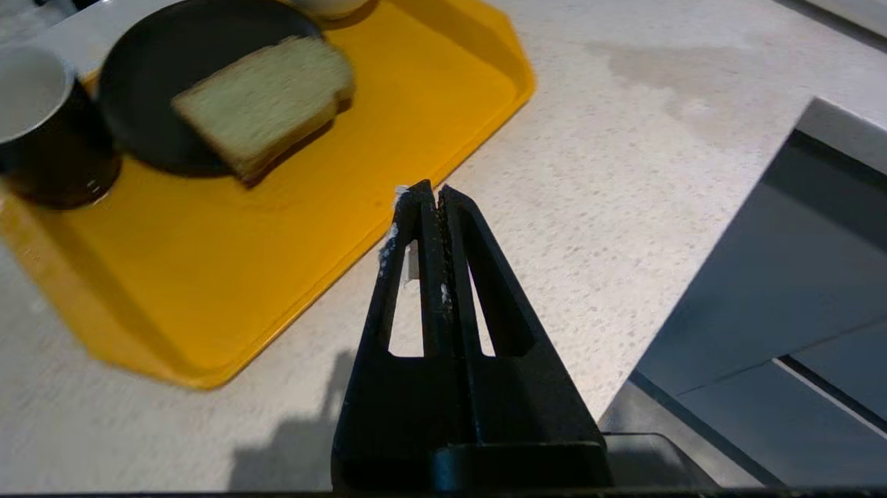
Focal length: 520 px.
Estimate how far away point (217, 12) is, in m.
0.483
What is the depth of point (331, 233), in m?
0.389
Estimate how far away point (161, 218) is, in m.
0.395
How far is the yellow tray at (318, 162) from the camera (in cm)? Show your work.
Real size ≈ 41.4 cm
Endpoints: (60, 311), (519, 47)
Apparent size = √((519 - 60)² + (311 - 47)²) = 530 px
Depth = focal length · real size / apparent size = 520 · 41.4 / 530 = 40.6 cm
